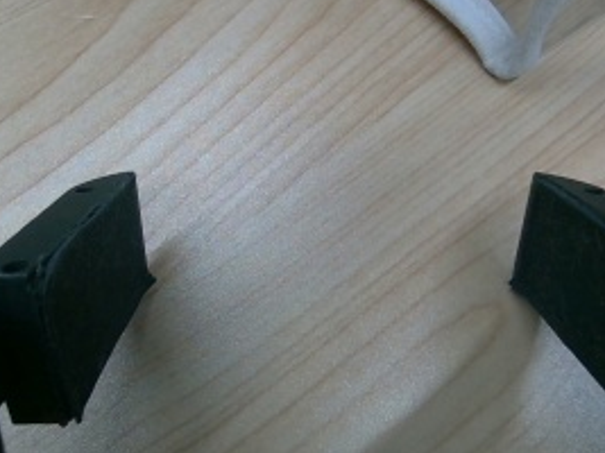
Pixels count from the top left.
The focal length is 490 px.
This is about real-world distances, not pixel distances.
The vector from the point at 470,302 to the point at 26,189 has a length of 109 mm.
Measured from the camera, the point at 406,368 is 105 mm away.
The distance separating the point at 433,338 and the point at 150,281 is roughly 64 mm.
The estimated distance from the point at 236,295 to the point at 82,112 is 66 mm.
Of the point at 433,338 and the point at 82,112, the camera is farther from the point at 82,112.
